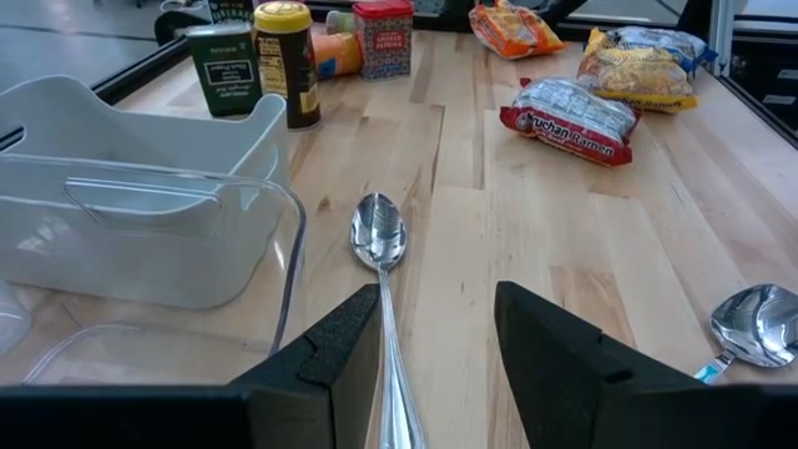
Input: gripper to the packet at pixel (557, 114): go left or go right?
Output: right
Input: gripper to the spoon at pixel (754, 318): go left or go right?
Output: right
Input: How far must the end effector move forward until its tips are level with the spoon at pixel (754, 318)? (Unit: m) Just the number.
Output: 0.101
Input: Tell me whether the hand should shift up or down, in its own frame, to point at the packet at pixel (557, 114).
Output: up
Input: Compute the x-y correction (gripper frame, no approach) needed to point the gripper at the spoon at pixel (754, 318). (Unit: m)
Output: right by 0.191 / down by 0.071
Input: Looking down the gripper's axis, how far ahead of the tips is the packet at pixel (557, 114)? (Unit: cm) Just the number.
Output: 29.1
